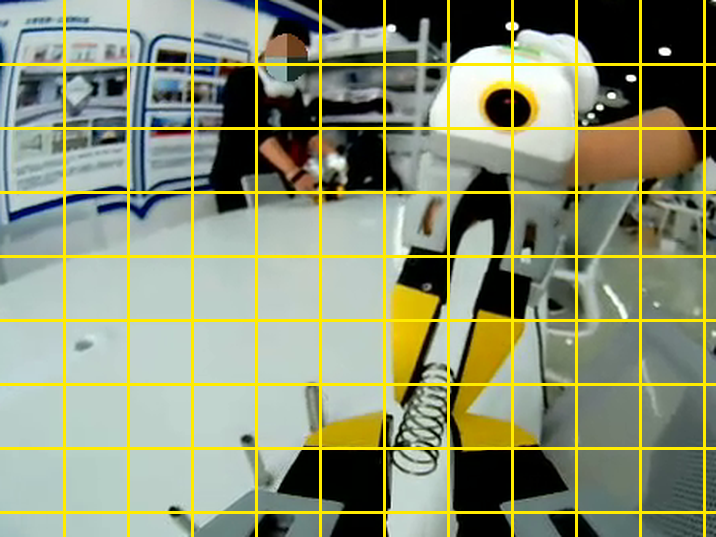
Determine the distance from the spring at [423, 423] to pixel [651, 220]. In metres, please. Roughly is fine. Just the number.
5.68
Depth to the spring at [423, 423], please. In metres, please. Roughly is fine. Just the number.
0.12
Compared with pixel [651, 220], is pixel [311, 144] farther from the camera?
No
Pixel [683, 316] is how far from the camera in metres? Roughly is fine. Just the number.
1.71
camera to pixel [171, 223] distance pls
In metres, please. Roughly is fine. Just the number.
2.19
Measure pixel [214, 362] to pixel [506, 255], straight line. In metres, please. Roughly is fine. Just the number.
0.39
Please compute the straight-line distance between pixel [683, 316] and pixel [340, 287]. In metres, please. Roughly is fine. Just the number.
2.78
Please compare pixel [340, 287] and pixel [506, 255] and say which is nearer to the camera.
pixel [506, 255]
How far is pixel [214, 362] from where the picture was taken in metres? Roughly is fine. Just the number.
0.41
